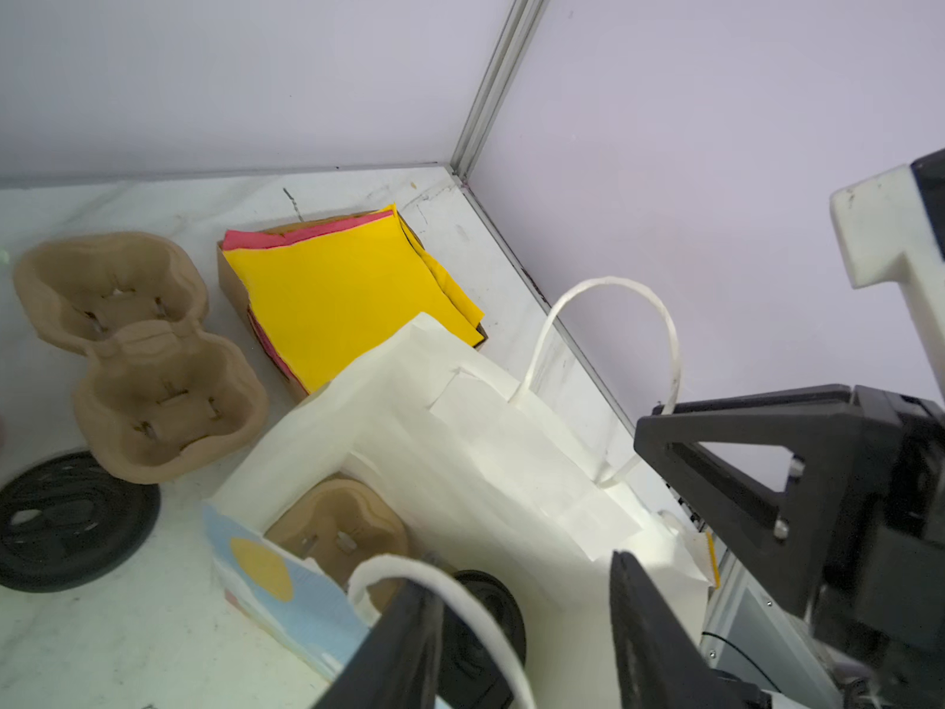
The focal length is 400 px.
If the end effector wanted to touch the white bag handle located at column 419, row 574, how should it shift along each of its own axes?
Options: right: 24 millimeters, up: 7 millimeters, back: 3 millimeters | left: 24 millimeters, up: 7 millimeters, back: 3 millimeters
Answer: left: 24 millimeters, up: 7 millimeters, back: 3 millimeters
